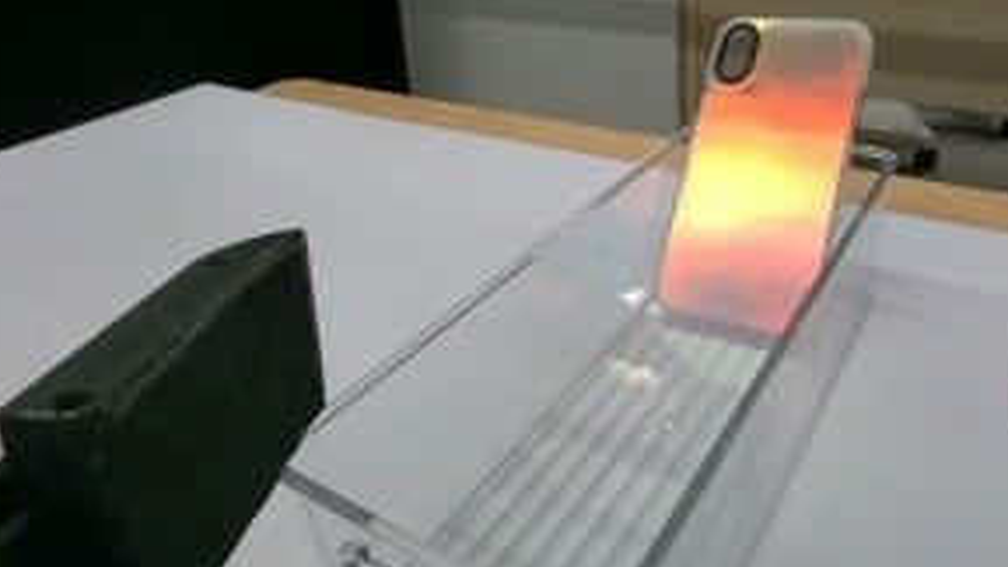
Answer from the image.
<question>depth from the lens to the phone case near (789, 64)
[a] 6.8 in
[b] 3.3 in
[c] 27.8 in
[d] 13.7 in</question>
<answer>d</answer>
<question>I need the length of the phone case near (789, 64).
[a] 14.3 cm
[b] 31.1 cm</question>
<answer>a</answer>
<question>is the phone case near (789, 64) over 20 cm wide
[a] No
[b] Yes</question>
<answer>a</answer>
